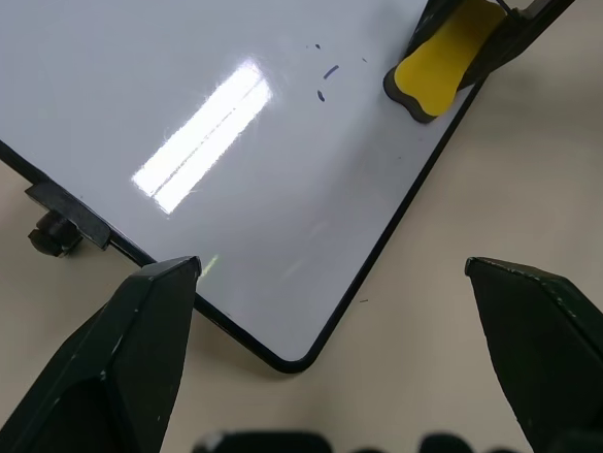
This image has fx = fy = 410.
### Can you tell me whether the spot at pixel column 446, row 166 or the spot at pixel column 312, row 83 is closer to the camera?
The spot at pixel column 312, row 83 is in front.

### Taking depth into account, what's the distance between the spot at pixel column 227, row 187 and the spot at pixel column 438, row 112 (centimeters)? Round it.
That's roughly 12 centimeters.

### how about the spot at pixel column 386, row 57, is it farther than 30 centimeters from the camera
No

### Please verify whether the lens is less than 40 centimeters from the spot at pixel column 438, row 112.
Yes

